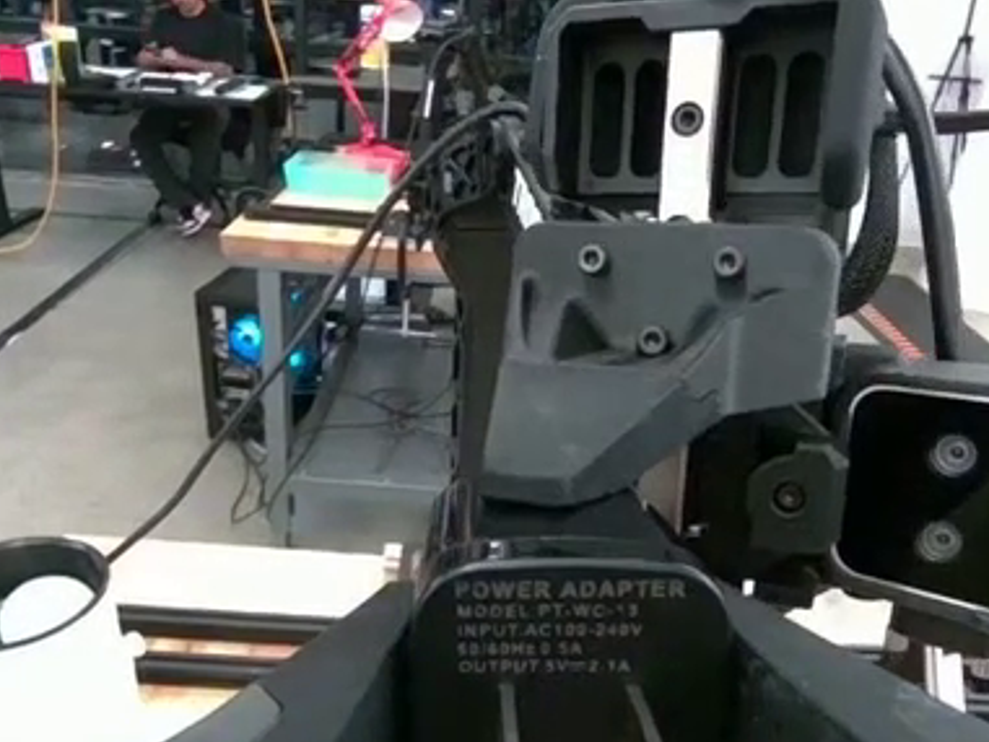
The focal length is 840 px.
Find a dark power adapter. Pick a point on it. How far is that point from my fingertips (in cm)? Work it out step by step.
Where the fingertips would meet: at (560, 619), depth ≈ 11.0 cm
Dark power adapter: at (572, 681), depth ≈ 8.5 cm
Ahead = object depth − fingertip depth = 8.5 − 11.0 = -2.5 cm
Right of the fingertips ≈ -0.1 cm
Down from the fingertips ≈ 0.2 cm
Distance = √(ahead² + right² + down²) = √((-2.5)² + (-0.1)² + 0.2²) = 2.5 cm
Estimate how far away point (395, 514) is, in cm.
210.1
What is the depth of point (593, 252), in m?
0.148
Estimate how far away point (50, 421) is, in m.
2.673
